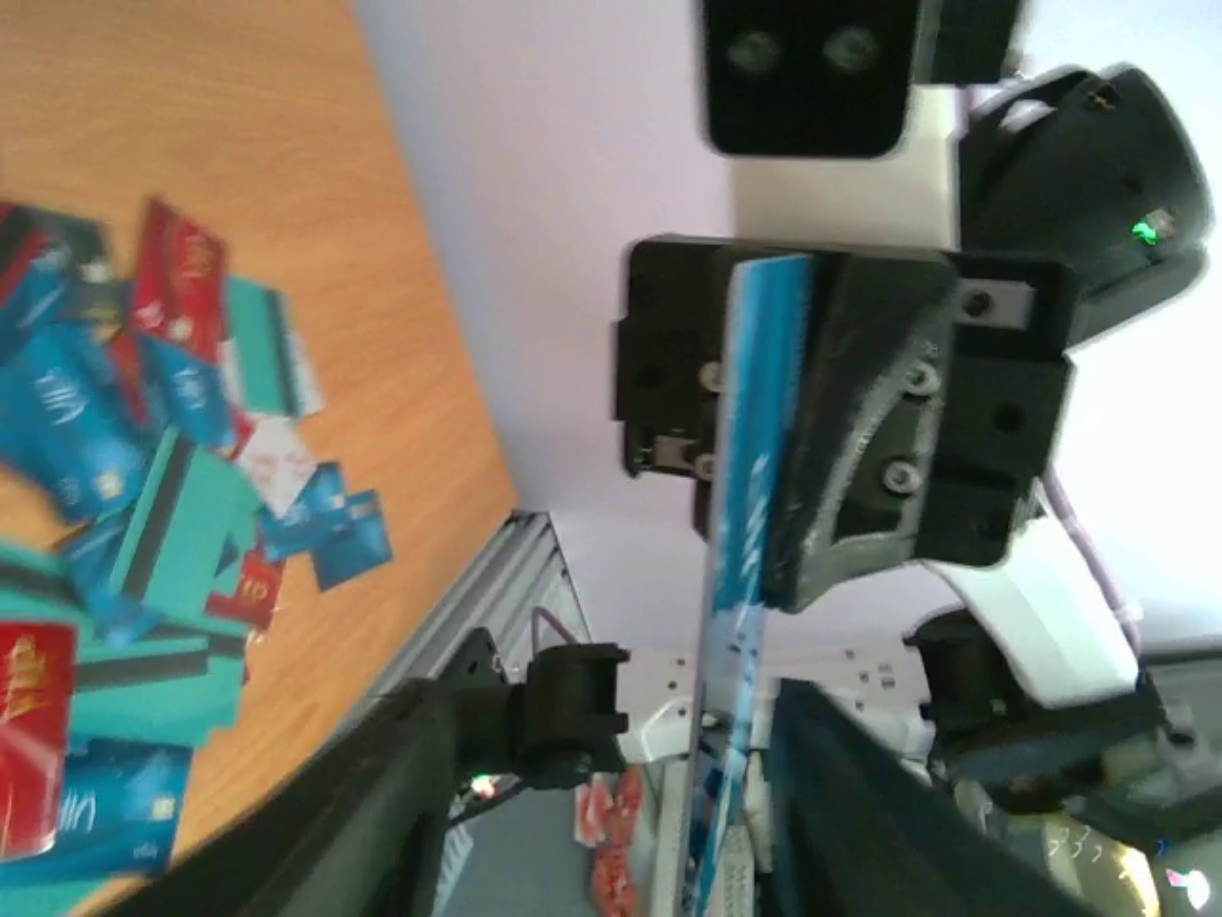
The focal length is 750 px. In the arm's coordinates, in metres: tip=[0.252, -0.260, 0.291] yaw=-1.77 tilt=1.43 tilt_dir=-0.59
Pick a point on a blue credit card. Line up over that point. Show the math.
Blue credit card: pixel (125, 788)
Where the gripper would land: left of the image
Offset right in the image ≈ 0.152 m
Offset up in the image ≈ 0.059 m
Image right, in the arm's axes = (cos(yaw), sin(yaw)) = (cos(-1.77), sin(-1.77)) = (-0.198, -0.980)
Image up, in the arm's axes = (-sin(yaw), cos(yaw)) = (0.980, -0.198)
Move = offset right · image right + offset up · image up = 0.152 · (-0.198, -0.980) + 0.059 · (0.980, -0.198) = (0.028, -0.161) m
Target = tip + move = (0.252, -0.260) + (0.028, -0.161) = (0.280, -0.421) m
Length of the move = √(0.028² + (-0.161)²) = 0.163 m
Lined up before the move (within 0.02 m)? 0.163 ≥ 0.02, so no
